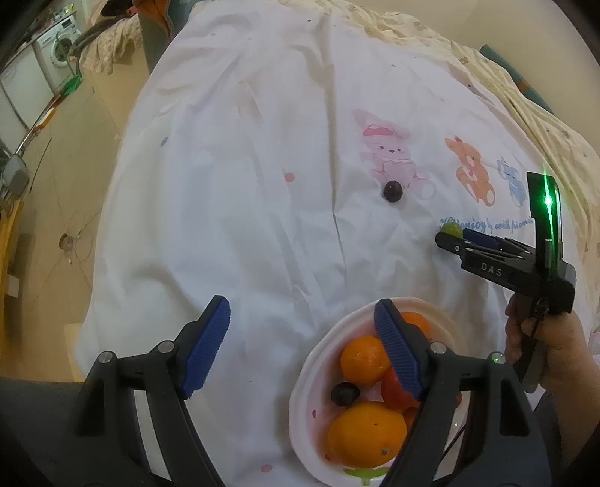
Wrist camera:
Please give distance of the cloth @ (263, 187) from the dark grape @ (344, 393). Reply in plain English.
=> Taking depth into account, the cloth @ (263, 187) and the dark grape @ (344, 393) are 19.7 cm apart.
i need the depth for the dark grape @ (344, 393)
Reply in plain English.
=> In camera coordinates, the dark grape @ (344, 393) has a depth of 15.3 cm.
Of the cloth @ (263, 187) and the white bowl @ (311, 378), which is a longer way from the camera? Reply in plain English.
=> In this photo, of the cloth @ (263, 187) and the white bowl @ (311, 378), the more distant one is the cloth.
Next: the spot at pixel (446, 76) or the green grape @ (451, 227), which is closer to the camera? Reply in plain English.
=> Of the spot at pixel (446, 76) and the green grape @ (451, 227), the one in front from the camera's view is the green grape @ (451, 227).
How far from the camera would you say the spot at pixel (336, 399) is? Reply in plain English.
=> Looking through the camera, the spot at pixel (336, 399) is about 15.3 cm away.
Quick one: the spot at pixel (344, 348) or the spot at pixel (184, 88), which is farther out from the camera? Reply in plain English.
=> As for the spot at pixel (184, 88) and the spot at pixel (344, 348), the farther away is the spot at pixel (184, 88).
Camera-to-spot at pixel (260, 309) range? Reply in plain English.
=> The image puts the spot at pixel (260, 309) at a depth of 17.6 cm.
